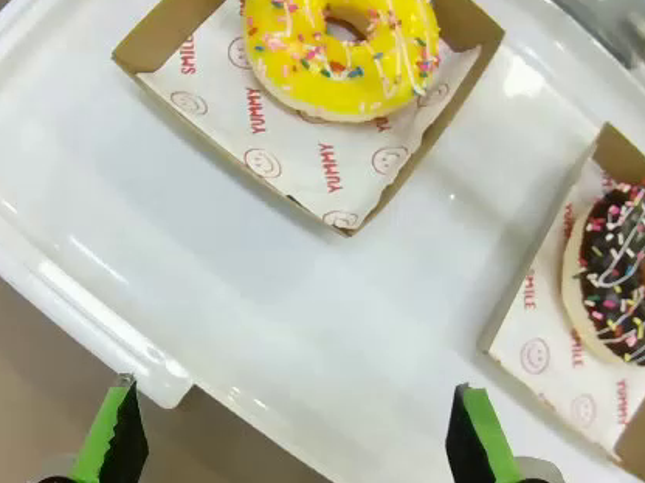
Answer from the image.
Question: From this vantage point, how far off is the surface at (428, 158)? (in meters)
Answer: Around 0.272 m.

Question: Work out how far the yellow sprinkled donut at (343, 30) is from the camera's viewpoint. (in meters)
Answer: That's 0.263 m.

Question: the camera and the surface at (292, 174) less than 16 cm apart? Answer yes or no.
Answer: no

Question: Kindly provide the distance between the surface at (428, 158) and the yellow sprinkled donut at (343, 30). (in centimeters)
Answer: roughly 7.6 cm

